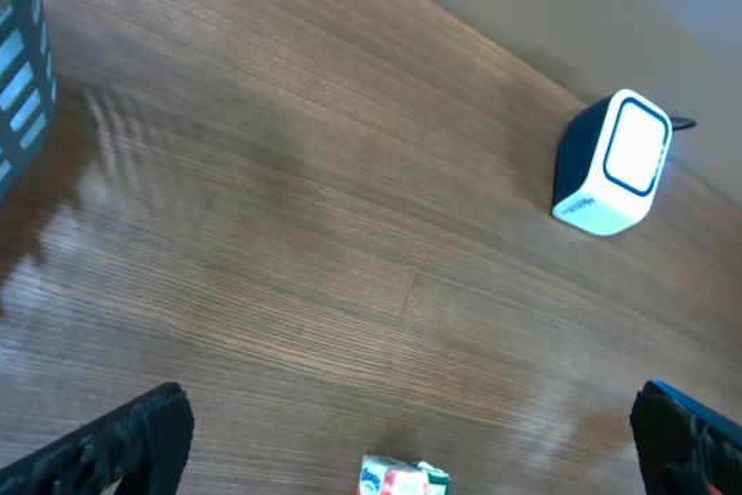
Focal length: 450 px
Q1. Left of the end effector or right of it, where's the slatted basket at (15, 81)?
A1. Left

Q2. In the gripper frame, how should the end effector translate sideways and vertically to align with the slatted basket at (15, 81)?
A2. 0.172 m left, 0.053 m up

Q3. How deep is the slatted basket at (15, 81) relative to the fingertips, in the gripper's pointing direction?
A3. 0.132 m

